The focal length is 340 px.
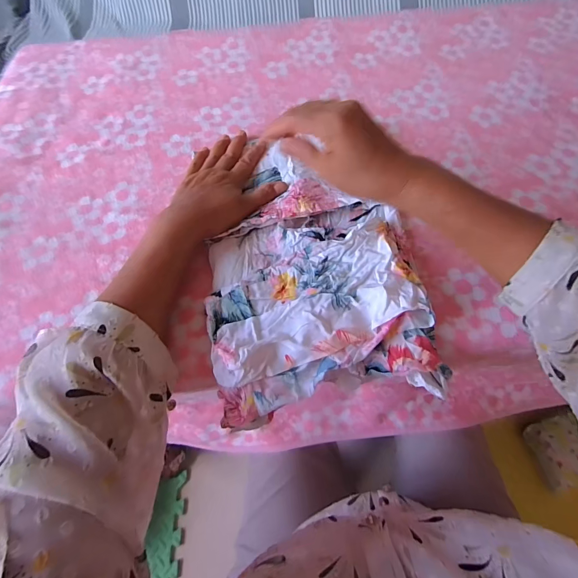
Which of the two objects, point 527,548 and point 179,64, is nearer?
point 527,548

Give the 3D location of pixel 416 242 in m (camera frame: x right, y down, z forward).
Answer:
(0.146, -0.055, 0.373)

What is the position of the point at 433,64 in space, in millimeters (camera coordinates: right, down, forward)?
(235, -364, 506)

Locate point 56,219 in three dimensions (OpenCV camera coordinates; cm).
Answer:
(-28.6, -9.0, 43.4)

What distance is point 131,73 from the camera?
1.814 ft

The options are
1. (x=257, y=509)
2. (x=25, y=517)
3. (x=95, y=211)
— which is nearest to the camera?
(x=25, y=517)

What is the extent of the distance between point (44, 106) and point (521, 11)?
0.832m

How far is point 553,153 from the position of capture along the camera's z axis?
1.360ft

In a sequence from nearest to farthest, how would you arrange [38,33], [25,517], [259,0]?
[25,517]
[259,0]
[38,33]

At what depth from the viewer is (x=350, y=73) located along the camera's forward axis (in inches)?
20.09

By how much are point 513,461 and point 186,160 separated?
105.3cm

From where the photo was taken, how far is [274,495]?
1.671ft

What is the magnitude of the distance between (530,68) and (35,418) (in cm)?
74.9

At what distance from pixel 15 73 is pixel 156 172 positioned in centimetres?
36.5

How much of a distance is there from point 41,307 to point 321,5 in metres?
1.265

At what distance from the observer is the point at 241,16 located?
3.600 ft

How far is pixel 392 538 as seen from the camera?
30.3cm

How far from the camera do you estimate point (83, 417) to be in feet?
0.874

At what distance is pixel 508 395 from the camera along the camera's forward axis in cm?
52.3

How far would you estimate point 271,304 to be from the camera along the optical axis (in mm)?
331

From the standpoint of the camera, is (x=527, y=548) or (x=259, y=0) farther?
(x=259, y=0)

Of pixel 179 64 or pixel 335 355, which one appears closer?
pixel 335 355

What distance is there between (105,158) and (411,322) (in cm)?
45.5
